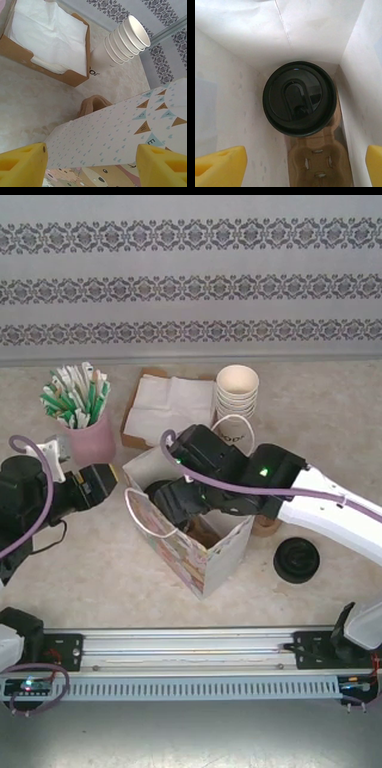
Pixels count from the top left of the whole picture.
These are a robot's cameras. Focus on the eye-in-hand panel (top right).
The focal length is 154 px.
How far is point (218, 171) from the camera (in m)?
0.066
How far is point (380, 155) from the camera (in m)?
0.077
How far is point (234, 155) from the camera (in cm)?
8.1
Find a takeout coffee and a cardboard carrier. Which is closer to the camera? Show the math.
Takeout coffee: at (299, 97), depth ~ 16.5 cm
Cardboard carrier: at (315, 161), depth ~ 29.9 cm
Comparison: 16.5 < 29.9
Closer: takeout coffee
